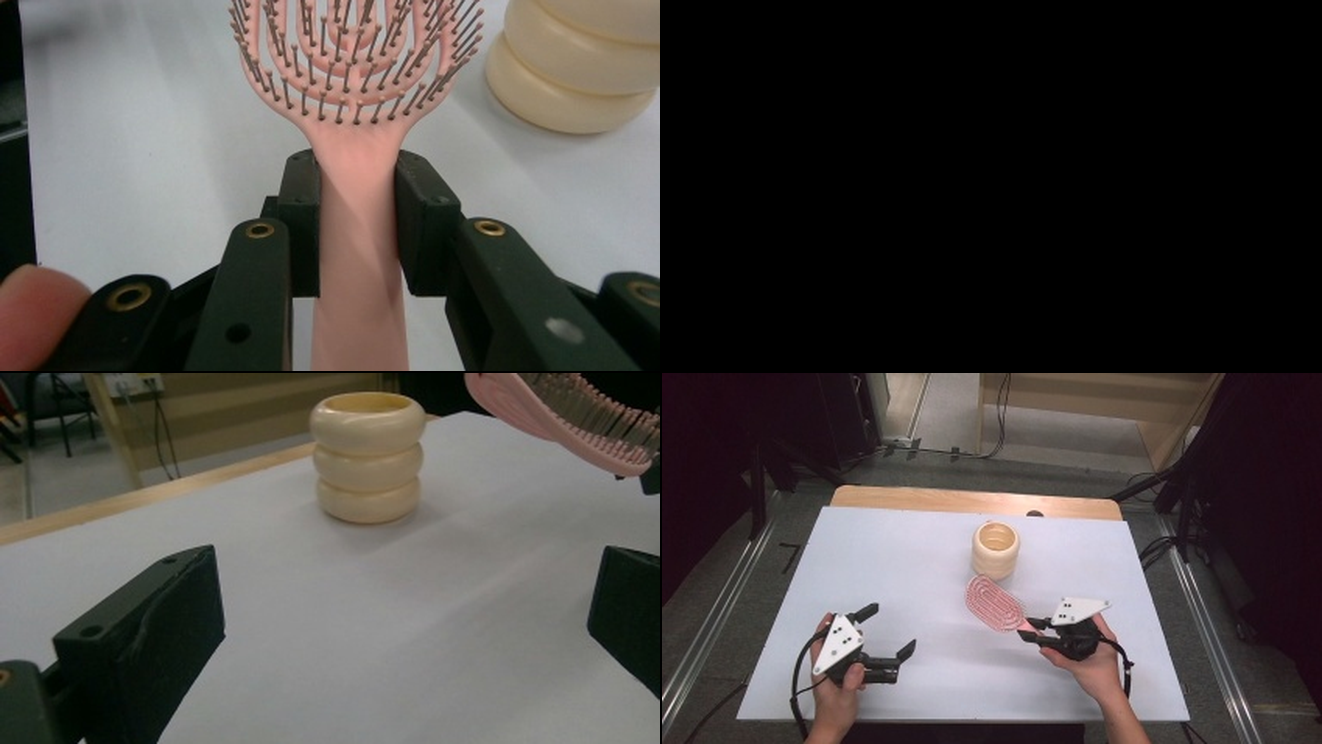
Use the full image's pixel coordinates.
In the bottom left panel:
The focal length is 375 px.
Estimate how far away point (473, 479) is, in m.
0.432
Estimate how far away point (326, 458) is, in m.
0.326
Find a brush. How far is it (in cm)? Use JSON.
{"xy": [571, 410], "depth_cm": 19.3}
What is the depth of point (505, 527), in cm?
34.3
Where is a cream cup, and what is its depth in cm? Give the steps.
Location: (367, 458)
Opposite edges: (314, 458), (423, 458)
Apparent size = 423 - 314 = 109 px
True size ~ 9.7 cm
Depth = focal length * true size / apparent size = 375 * 9.7 / 109 = 33.4 cm
